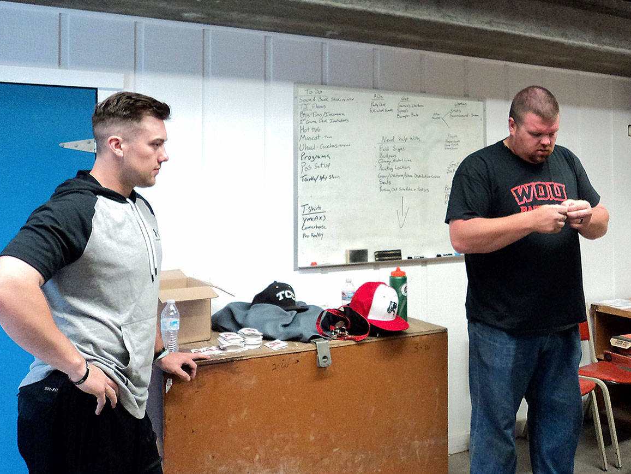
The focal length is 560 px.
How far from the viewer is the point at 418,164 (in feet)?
10.2

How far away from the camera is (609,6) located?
119 inches

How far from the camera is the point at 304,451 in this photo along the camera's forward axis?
226cm

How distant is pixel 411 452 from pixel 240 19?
6.84ft

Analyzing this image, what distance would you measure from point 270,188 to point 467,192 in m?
1.09

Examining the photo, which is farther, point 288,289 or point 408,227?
point 408,227

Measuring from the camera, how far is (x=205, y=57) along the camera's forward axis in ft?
8.56

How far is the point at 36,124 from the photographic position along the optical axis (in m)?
2.32

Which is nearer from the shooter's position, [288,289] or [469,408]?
[288,289]

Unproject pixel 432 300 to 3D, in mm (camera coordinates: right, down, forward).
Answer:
(671, 362, 3235)

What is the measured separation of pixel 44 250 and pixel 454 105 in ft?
8.39

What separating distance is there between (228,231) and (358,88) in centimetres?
102

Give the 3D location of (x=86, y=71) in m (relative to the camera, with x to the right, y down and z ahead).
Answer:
(-0.97, -0.70, 2.37)

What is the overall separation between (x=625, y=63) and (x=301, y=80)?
6.89ft

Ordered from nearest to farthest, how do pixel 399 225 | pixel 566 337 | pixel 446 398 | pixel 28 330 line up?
pixel 28 330 < pixel 566 337 < pixel 446 398 < pixel 399 225

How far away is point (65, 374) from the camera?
140 cm

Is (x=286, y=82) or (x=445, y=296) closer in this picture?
(x=286, y=82)

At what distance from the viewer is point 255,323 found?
7.92 feet

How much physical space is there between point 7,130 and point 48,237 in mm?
1297

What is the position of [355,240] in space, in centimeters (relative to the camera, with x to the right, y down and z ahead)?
(21, 2, 296)

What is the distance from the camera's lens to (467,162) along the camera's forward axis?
2.08 metres

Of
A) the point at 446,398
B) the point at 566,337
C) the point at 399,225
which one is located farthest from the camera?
the point at 399,225

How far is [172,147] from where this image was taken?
101 inches
